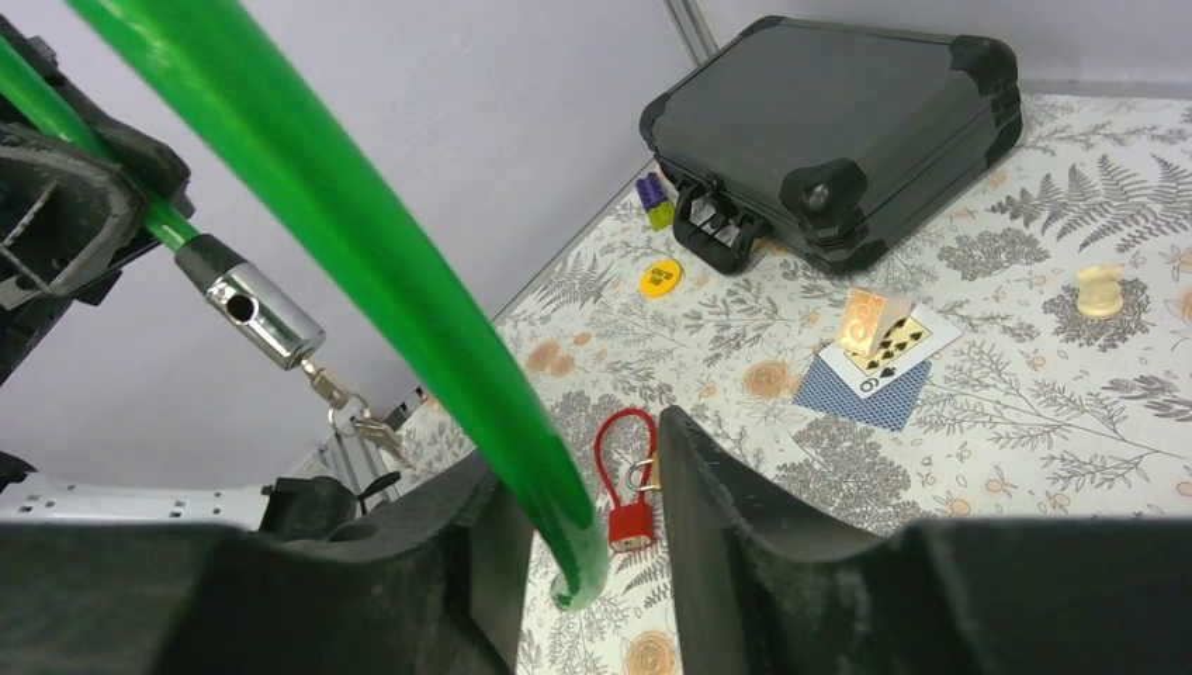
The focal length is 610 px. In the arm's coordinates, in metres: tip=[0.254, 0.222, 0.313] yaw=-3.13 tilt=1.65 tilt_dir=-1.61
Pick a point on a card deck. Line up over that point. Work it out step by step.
Card deck: pixel (925, 333)
Where the gripper would land: below the picture
Gap right in the picture ≈ 0.106 m
Gap up in the picture ≈ 0.241 m
Picture right, in the arm's axes = (cos(yaw), sin(yaw)) = (cos(-3.13), sin(-3.13)) = (-1.000, -0.012)
Picture up, in the arm's axes = (-sin(yaw), cos(yaw)) = (0.012, -1.000)
Move = gap right × picture right + gap up × picture up = 0.106 × (-1.000, -0.012) + 0.241 × (0.012, -1.000) = (-0.103, -0.242) m
Target = tip + move = (0.254, 0.222) + (-0.103, -0.242) = (0.151, -0.020) m
Distance to move = √((-0.103)² + (-0.242)²) = 0.263 m
Lined up to begin with (within 0.02 m)? 0.263 ≥ 0.02, so no
